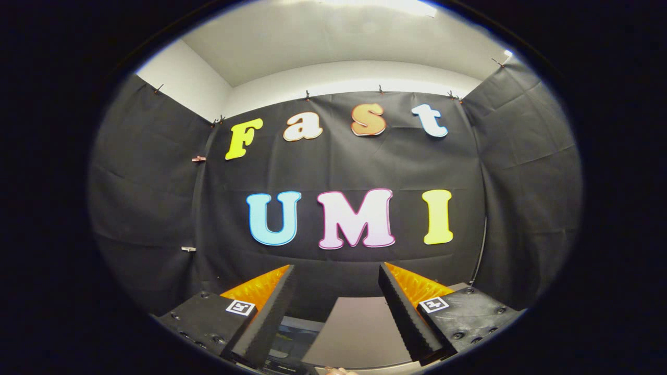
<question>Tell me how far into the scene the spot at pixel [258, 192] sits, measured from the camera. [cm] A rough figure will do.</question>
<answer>89 cm</answer>
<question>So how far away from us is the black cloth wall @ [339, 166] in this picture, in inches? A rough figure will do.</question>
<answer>34 in</answer>
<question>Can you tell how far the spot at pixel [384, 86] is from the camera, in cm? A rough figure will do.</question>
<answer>98 cm</answer>
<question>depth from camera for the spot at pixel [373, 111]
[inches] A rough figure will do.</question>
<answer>35 in</answer>
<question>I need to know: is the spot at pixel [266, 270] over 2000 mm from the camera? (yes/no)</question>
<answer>no</answer>
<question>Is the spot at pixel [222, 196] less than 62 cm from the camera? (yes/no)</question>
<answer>no</answer>
